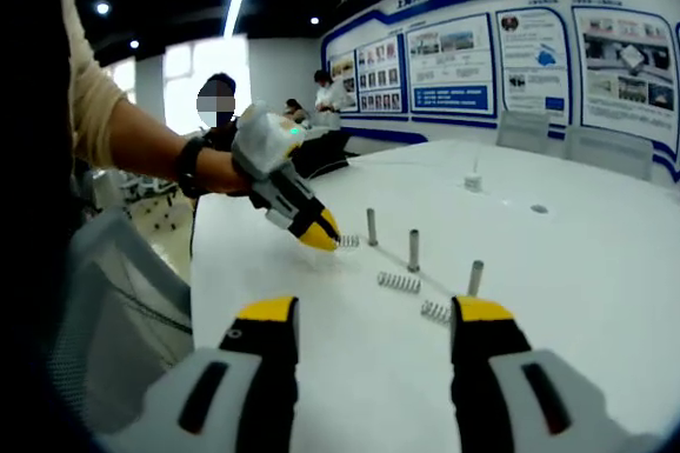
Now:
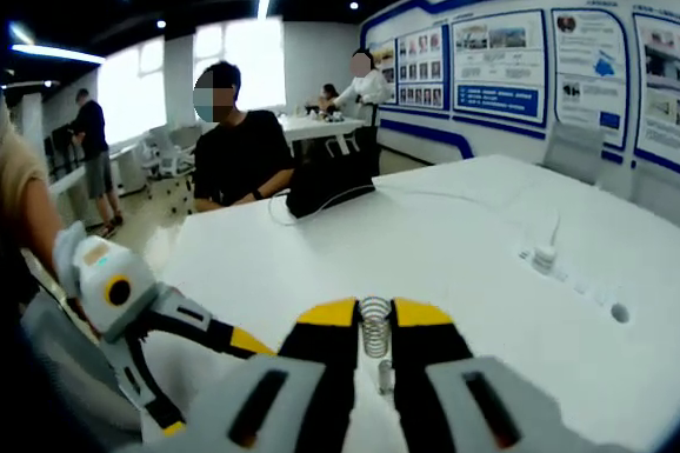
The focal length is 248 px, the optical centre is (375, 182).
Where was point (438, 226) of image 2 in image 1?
[397, 177]
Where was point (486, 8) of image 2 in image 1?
[437, 16]
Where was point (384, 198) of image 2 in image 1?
[356, 169]
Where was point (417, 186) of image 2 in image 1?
[380, 160]
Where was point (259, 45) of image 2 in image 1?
[226, 63]
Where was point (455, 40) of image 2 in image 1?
[410, 47]
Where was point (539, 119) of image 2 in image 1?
[489, 111]
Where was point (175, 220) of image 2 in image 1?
[160, 235]
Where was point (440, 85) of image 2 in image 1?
[398, 90]
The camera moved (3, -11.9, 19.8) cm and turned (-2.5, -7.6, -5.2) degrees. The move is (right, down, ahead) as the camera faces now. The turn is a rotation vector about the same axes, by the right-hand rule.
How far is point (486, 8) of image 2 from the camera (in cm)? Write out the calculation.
Same point in image 1: (437, 16)
Lens distortion: too large to triangulate
Depth by eye ≈ 184.1 cm
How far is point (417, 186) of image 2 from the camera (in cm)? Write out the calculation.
Same point in image 1: (380, 160)
Lens distortion: small
With the camera's turn undone = (380, 160) rotated by (2.5, 7.6, 5.2) degrees = (416, 151)
Parallax in y = 151 - 186 = -35 px
Pixels from centre = 151 - 182 = -31 px
Depth = (focal length · move down - pixels from centre · move ahead) / parallax = (248 · (-11.9) - (-31) · 19.8) / (-35) = (-2951.2 - (-613.8)) / (-35) = -2337.4 / (-35) = 66.8 cm
